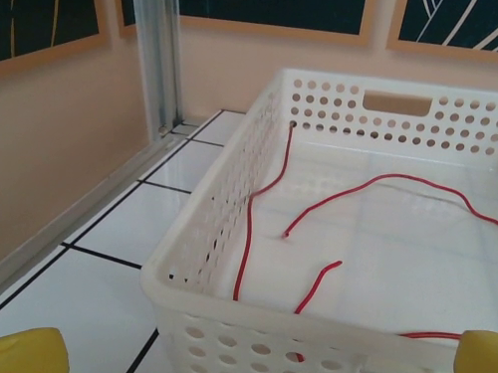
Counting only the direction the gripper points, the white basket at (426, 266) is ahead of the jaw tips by 16.9 cm.
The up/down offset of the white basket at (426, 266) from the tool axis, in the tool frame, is 9.4 cm down.
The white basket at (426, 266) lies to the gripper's right.
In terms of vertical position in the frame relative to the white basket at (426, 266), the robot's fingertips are further down.
